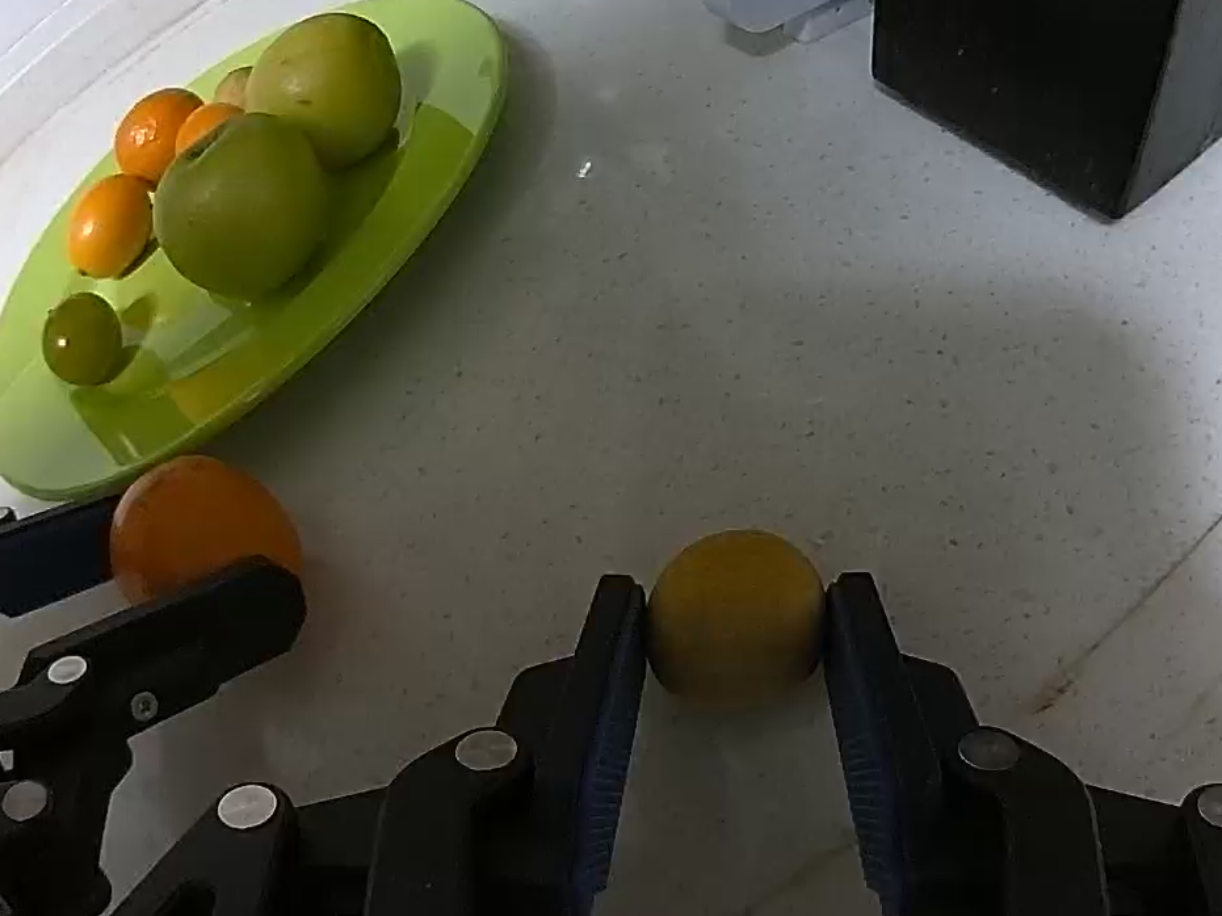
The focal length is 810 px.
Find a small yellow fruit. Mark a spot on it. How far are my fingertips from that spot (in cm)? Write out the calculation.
Where the fingertips would meet: pixel (740, 602), depth: about 12.9 cm
Small yellow fruit: pixel (737, 616), depth: about 10.8 cm
Forward = object depth - fingertip depth = 10.8 - 12.9 = -2.1 cm
Right of the fingertips: about -0.1 cm
Down from the fingertips: about -0.4 cm
Straight-line distance = sqrt(forward^2 + right^2 + down^2) = sqrt((-2.1)^2 + (-0.1)^2 + (-0.4)^2) = 2.1 cm
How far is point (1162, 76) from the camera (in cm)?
13.3
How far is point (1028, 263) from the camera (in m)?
0.166
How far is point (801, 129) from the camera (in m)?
0.204
